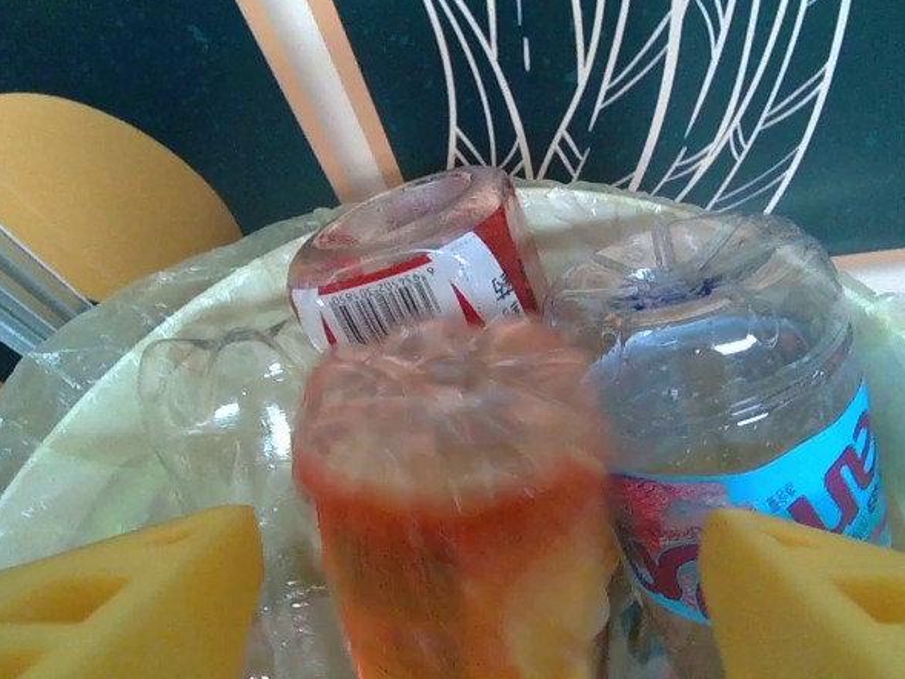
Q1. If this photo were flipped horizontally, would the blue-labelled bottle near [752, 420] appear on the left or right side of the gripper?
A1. left

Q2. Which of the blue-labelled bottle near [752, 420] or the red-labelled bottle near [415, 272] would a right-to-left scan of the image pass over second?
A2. the red-labelled bottle

